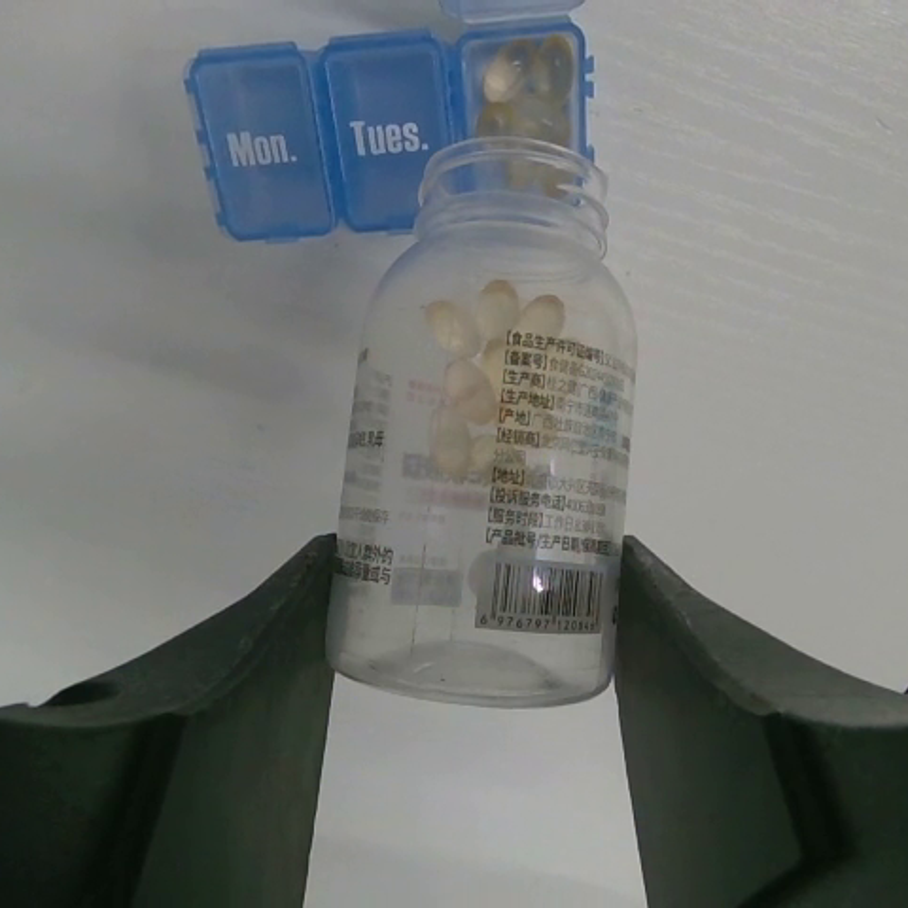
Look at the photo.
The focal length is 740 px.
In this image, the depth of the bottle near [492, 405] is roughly 4 in.
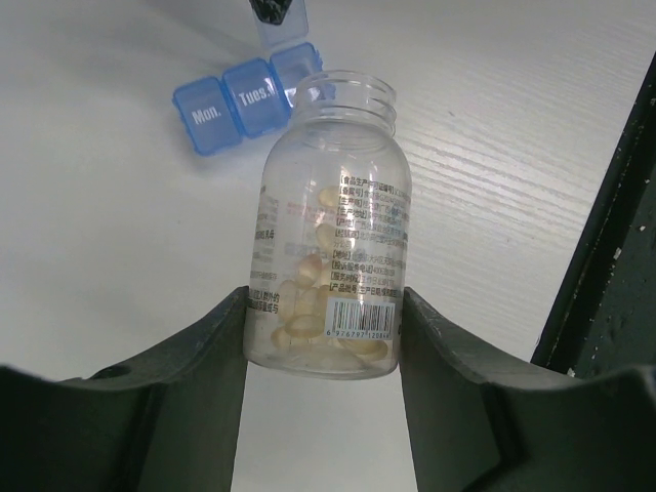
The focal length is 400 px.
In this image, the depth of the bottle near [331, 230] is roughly 5 in.
